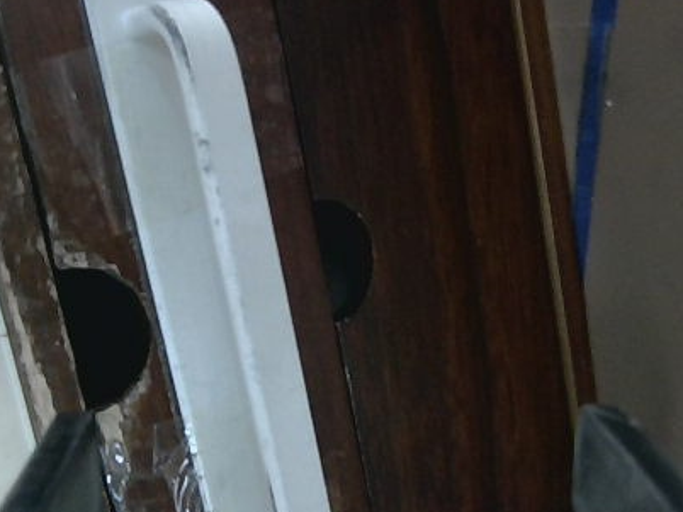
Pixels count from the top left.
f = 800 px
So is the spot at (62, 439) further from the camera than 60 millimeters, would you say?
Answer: yes
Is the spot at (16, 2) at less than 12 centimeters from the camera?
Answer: no
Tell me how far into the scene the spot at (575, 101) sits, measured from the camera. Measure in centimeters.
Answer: 29.0 centimeters
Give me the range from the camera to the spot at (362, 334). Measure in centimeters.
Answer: 25.4 centimeters
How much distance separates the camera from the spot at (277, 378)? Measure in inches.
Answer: 7.7 inches
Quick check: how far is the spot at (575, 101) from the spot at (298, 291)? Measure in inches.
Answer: 5.0 inches
